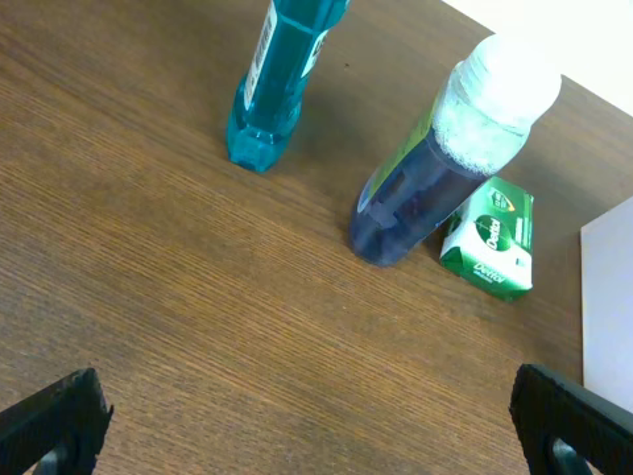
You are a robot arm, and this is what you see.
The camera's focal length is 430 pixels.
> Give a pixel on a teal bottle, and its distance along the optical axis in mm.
column 280, row 79, 212 millimeters
